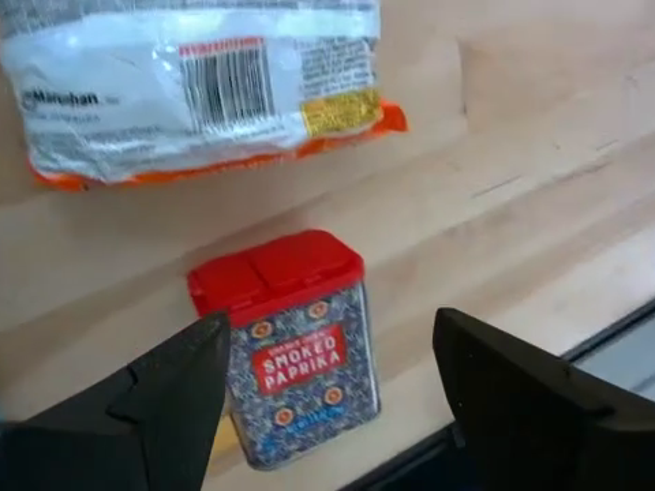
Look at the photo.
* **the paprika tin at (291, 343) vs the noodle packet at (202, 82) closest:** The noodle packet.
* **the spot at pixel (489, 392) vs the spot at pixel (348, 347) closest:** The spot at pixel (489, 392).
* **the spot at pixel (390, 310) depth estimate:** 245 mm.
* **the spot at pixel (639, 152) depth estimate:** 290 mm.
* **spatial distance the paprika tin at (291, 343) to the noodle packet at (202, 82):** 97 mm.
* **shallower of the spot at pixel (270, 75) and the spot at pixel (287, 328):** The spot at pixel (270, 75).
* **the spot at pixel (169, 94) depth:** 126 mm.
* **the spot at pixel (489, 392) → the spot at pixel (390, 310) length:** 161 mm.
